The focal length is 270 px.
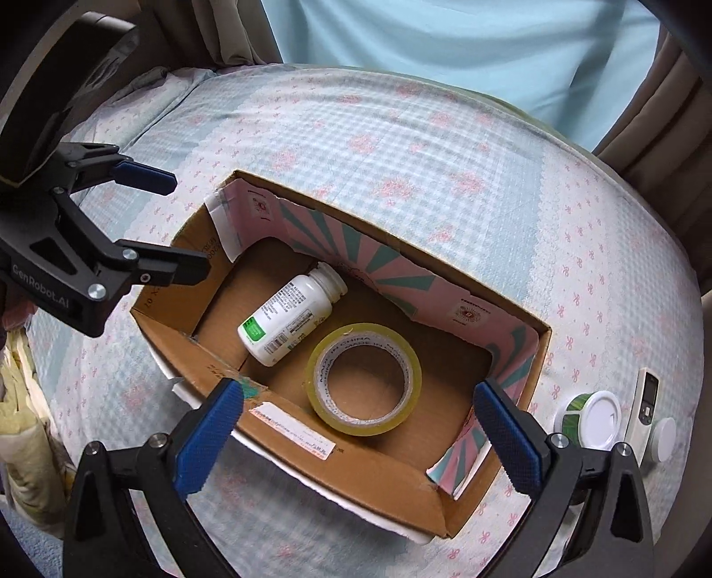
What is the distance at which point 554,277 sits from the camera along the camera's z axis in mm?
275

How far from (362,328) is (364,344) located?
3.6 centimetres

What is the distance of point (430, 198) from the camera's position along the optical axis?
0.320 m

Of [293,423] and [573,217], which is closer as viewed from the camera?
[293,423]

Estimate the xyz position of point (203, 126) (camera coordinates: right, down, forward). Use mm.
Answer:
(-331, -387, 430)

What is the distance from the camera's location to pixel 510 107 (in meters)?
0.393

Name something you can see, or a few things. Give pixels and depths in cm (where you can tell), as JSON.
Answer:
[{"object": "small white round container", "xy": [663, 438]}, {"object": "white lid", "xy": [596, 415]}, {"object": "cardboard box", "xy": [289, 422], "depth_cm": 19.2}, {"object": "white remote", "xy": [645, 404]}, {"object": "white pill bottle", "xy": [289, 320], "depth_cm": 23.2}]

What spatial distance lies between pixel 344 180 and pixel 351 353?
226 millimetres

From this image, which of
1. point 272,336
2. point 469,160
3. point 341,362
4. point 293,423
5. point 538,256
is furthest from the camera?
point 469,160

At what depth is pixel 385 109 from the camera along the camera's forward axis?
1.294 feet

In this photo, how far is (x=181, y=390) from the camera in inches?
6.76

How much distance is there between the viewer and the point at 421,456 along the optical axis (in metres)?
0.222

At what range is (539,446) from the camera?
6.2 centimetres

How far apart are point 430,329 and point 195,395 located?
0.217 metres

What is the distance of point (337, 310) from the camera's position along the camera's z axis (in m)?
0.274

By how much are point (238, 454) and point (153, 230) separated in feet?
1.163

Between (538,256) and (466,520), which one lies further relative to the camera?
(538,256)

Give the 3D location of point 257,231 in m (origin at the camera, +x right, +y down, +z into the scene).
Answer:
(-0.111, -0.082, 0.289)
